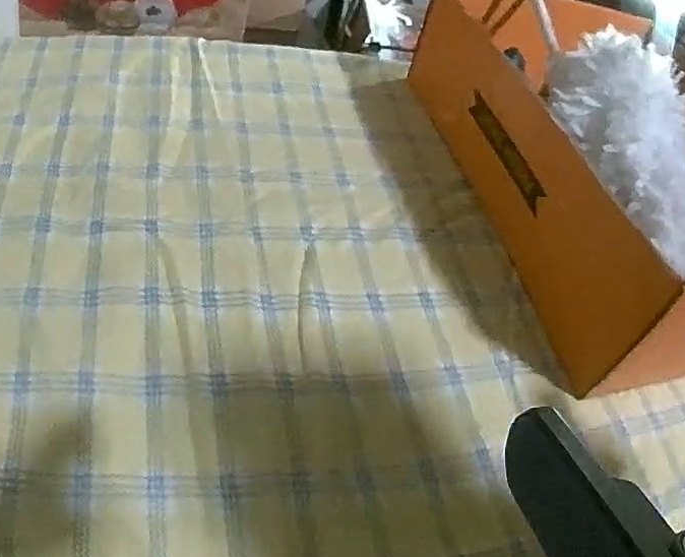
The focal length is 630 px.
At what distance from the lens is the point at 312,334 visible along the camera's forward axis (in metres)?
0.30

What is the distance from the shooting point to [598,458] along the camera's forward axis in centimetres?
28.9

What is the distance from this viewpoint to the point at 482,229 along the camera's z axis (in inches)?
15.06

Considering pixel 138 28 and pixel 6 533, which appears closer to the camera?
pixel 6 533

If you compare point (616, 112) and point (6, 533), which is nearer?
point (6, 533)

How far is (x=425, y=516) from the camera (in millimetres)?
249

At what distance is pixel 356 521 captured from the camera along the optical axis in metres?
0.24

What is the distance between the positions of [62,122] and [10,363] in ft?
0.58

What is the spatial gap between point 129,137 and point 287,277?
0.14m

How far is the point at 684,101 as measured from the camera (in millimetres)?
344

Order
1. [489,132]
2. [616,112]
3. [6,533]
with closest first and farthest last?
[6,533] → [616,112] → [489,132]

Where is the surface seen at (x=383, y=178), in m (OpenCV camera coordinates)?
(0.026, -0.062, 0.390)

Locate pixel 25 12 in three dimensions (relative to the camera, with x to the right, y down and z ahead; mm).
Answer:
(-373, -320, 636)

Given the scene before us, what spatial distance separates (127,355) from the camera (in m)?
0.27

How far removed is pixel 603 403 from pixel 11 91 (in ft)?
1.34

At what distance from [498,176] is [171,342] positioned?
21.8 centimetres

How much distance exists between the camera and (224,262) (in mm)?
314

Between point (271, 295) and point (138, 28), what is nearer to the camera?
point (271, 295)

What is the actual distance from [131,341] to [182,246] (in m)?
0.06

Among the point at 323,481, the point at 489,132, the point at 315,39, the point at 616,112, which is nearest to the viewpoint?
the point at 323,481

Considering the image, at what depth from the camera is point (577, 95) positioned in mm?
334

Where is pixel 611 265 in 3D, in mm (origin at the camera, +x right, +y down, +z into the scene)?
(129, -4, 282)

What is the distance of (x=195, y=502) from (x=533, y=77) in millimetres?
437
